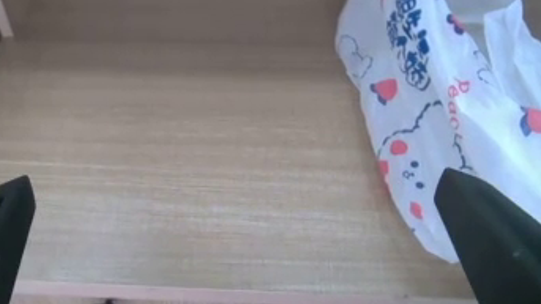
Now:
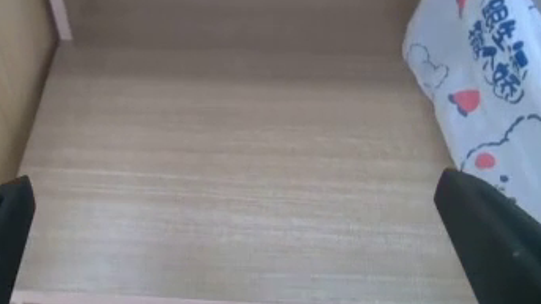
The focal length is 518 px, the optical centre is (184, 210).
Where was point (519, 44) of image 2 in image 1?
[423, 33]
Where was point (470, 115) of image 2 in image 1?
[389, 103]
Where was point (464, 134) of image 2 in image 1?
[383, 122]
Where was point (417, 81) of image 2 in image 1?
[346, 71]
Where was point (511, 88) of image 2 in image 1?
[420, 76]
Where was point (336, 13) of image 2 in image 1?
[275, 8]
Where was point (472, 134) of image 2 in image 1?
[389, 122]
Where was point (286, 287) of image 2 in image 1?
[201, 271]
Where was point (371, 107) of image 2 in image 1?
[300, 98]
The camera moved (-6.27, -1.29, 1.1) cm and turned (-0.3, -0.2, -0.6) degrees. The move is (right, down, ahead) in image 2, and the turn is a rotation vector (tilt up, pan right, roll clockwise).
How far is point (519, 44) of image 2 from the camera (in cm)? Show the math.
In image 1: (423, 33)
Lens distortion: small
With the camera's turn undone = (423, 33) rotated by (0.3, 0.2, 0.6) degrees = (427, 32)
Parallax in x = 427 - 519 = -92 px
Pixels from centre = 427 - 184 = 243 px
Depth = (focal length * move right - pixels from centre * move ahead) / parallax = (518 * (-6.27) - 243 * 1.1) / (-92) = (-3247.86 - 267.3) / (-92) = -3515.16 / (-92) = 38.2 cm
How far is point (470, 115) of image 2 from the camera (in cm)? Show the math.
In image 1: (389, 103)
Lens distortion: small
With the camera's turn undone = (389, 103) rotated by (0.3, 0.2, 0.6) degrees = (392, 102)
Parallax in x = 392 - 470 = -78 px
Pixels from centre = 392 - 184 = 208 px
Depth = (focal length * move right - pixels from centre * move ahead) / parallax = (518 * (-6.27) - 208 * 1.1) / (-78) = (-3247.86 - 228.8) / (-78) = -3476.66 / (-78) = 44.6 cm
